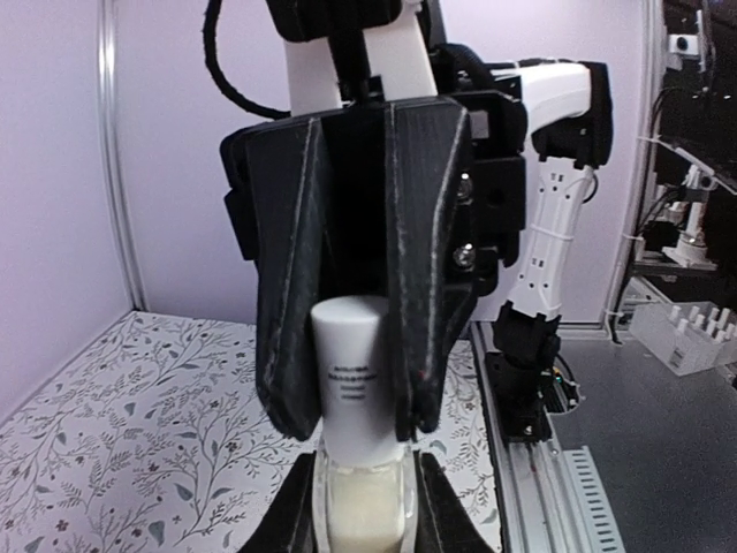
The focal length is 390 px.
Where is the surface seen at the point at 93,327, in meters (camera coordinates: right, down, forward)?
(-0.548, 0.114, 0.660)

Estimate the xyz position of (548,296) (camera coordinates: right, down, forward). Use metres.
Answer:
(0.220, 0.030, 0.435)

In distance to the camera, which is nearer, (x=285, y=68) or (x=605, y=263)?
(x=285, y=68)

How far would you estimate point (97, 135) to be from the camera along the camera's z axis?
639mm

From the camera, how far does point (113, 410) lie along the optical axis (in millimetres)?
475

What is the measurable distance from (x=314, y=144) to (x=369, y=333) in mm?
54

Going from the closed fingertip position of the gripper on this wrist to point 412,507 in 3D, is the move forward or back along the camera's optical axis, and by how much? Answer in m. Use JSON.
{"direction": "back", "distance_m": 0.028}

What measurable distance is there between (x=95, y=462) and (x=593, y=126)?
2.362ft

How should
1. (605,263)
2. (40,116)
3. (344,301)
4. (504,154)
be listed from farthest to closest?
(605,263), (40,116), (504,154), (344,301)

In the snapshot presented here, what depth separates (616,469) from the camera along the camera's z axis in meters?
0.38

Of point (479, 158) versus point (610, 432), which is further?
point (610, 432)

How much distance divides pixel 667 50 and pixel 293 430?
78.8 cm

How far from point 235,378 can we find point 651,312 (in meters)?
0.76

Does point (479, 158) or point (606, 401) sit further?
point (606, 401)

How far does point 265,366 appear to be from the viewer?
62mm

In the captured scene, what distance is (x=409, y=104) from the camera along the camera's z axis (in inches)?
3.91

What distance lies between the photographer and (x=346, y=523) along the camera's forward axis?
0.212ft

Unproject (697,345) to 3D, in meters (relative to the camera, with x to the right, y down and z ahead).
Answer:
(0.582, 0.129, 0.509)

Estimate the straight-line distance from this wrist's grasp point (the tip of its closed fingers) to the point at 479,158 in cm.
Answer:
10.0

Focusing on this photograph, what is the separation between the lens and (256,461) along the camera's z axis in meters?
0.42

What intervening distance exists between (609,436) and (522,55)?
594mm

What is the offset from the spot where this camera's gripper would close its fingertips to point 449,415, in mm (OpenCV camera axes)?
(115, 144, 410)

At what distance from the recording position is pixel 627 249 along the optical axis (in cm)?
62.1

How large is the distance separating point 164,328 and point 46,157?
400mm

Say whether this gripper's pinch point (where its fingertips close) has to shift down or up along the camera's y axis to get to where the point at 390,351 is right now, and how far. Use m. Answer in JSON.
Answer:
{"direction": "up", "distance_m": 0.038}

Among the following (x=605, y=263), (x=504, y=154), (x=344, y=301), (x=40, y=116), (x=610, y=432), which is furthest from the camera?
(x=605, y=263)

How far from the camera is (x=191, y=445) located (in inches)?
17.20
